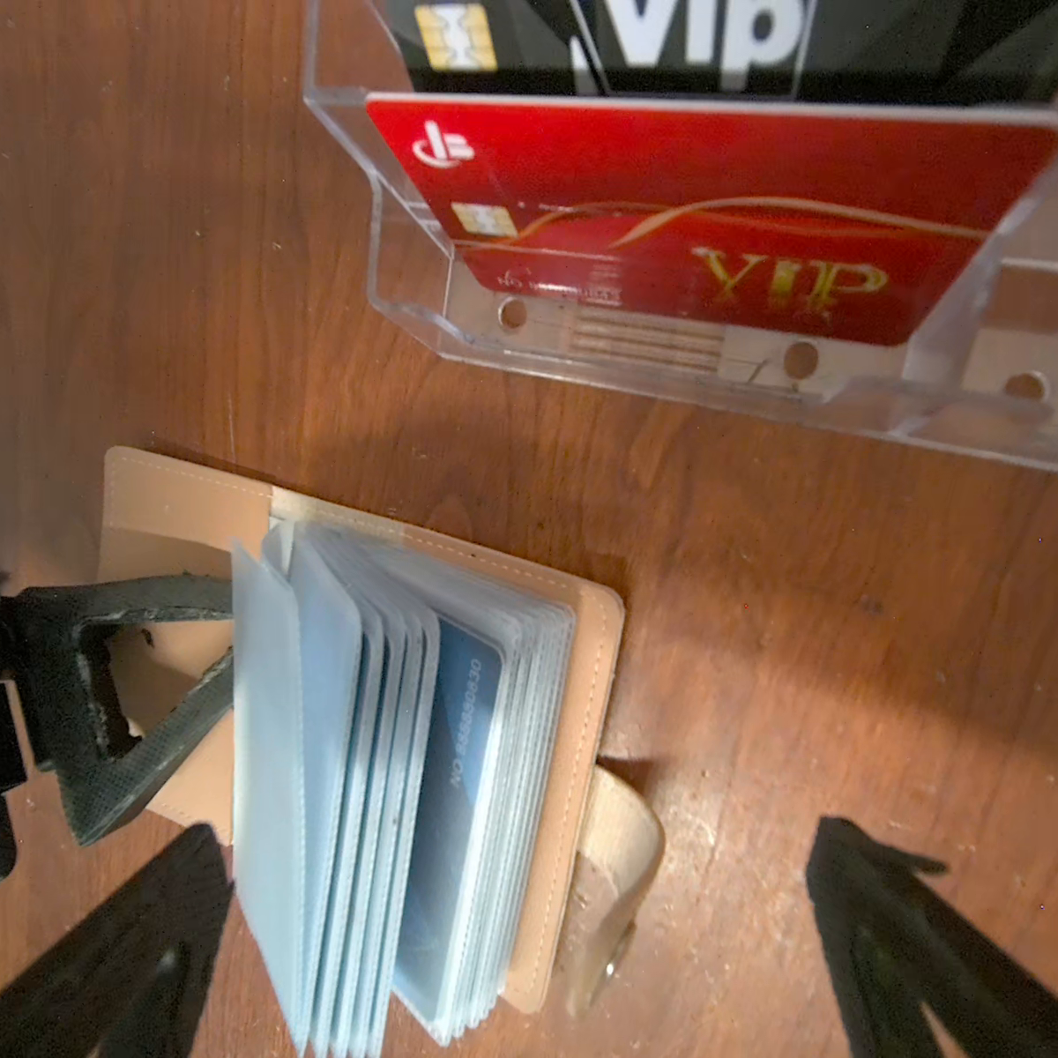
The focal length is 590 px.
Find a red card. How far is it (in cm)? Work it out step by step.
Position in the image: (783, 218)
Opposite edges: (436, 214), (993, 228)
Size in pixels = sqrt((993 - 436)^2 + (228 - 214)^2) = 557 px
Physical size: about 8.2 cm
Distance = focal length * physical size / size in pixels = 590 * 8.2 / 557 = 8.7 cm
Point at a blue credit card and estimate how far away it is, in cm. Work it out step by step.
Position in the image: (465, 677)
Opposite edges: (424, 1013), (471, 633)
Size in pixels = sqrt((471 - 424)^2 + (1013 - 633)^2) = 383 px
Physical size: about 8.3 cm
Distance = focal length * physical size / size in pixels = 590 * 8.3 / 383 = 12.8 cm
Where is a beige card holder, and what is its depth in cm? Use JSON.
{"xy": [177, 509], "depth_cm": 17.9}
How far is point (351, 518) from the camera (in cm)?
15.6
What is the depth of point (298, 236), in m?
0.155
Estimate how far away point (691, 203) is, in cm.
8.4
